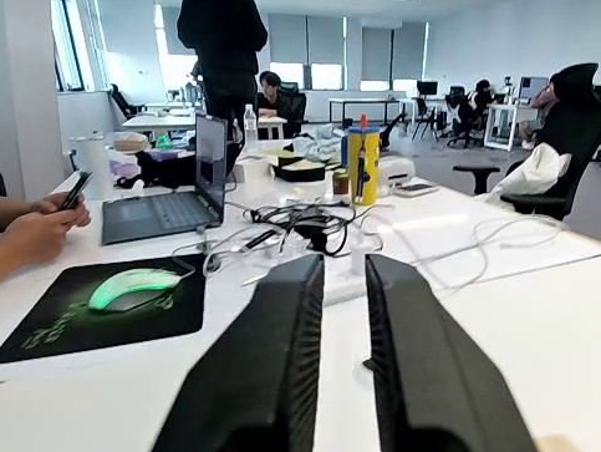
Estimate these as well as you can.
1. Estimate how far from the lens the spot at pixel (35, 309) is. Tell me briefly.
The depth of the spot at pixel (35, 309) is 599 millimeters.
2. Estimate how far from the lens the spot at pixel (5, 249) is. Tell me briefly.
The depth of the spot at pixel (5, 249) is 684 millimeters.
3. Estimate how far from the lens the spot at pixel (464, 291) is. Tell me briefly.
The depth of the spot at pixel (464, 291) is 563 millimeters.
